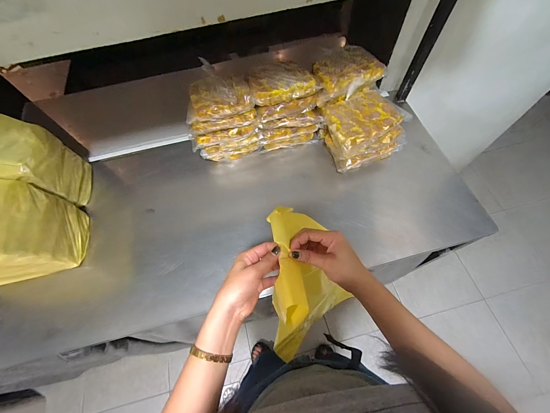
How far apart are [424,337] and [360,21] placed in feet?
2.416

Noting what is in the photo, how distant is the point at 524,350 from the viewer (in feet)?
3.629

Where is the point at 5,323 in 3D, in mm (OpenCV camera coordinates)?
(-570, 248, 515)

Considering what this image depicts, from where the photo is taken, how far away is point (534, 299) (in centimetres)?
117.6

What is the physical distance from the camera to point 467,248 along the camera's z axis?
4.329ft

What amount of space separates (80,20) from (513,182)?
1954mm

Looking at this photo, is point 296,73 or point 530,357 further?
point 530,357

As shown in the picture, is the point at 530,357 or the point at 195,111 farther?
the point at 530,357

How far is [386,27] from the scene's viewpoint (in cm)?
63.3

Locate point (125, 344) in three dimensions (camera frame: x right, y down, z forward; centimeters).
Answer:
(-41.2, 38.1, 67.1)

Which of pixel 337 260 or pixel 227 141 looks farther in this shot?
pixel 227 141

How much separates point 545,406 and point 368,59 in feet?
5.326

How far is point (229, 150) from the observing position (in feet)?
2.127

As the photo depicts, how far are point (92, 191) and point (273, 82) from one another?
0.550 m

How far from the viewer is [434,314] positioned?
4.382 feet

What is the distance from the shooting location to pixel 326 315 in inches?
47.94

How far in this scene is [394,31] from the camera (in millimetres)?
634

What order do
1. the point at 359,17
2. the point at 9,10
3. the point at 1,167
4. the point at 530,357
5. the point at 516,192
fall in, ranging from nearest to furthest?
the point at 9,10 < the point at 1,167 < the point at 359,17 < the point at 530,357 < the point at 516,192

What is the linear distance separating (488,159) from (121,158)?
1.842m

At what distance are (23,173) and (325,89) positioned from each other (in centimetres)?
65.0

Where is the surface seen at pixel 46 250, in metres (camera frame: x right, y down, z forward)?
(-0.457, 0.087, 0.486)

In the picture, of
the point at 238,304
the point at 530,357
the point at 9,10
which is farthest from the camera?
the point at 530,357

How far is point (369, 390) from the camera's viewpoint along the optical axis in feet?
0.692
